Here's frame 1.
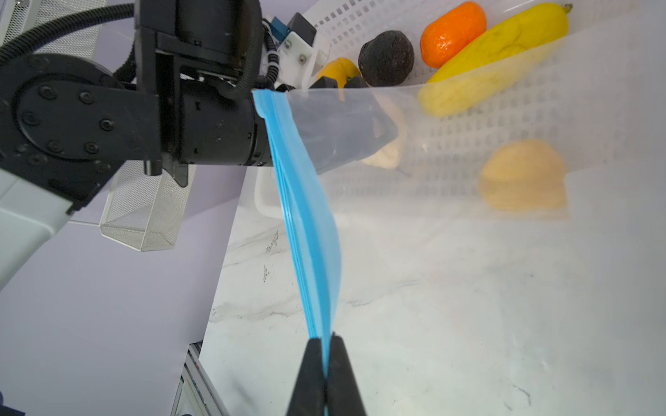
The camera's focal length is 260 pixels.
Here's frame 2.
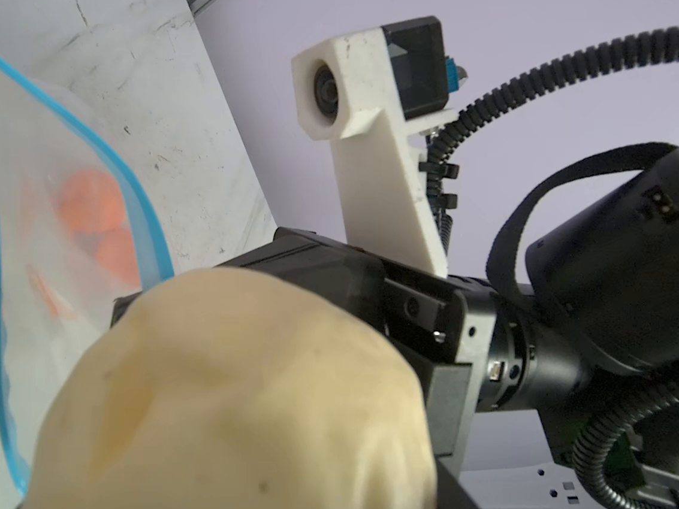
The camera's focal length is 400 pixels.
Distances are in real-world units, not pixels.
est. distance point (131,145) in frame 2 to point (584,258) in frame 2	451 mm.
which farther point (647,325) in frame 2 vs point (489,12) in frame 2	Point (489,12) in frame 2.
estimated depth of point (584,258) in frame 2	174 mm.
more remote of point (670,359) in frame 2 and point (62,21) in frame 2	Point (62,21) in frame 2.
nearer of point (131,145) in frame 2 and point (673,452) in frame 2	Point (673,452) in frame 2.
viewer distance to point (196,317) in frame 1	631 mm.
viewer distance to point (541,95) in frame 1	238 mm.
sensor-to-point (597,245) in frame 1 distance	203 mm.
